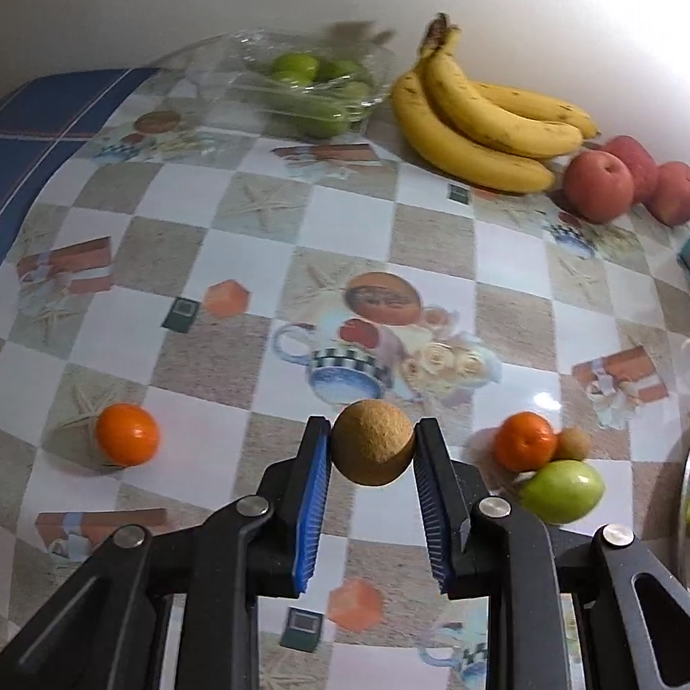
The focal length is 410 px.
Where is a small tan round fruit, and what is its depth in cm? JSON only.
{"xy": [373, 439], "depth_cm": 11.0}
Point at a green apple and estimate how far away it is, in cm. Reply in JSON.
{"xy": [563, 491], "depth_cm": 19.8}
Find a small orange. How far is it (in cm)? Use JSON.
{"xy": [127, 433], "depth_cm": 18.1}
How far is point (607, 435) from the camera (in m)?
0.254
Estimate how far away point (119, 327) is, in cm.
23.9
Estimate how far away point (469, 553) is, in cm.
6.9
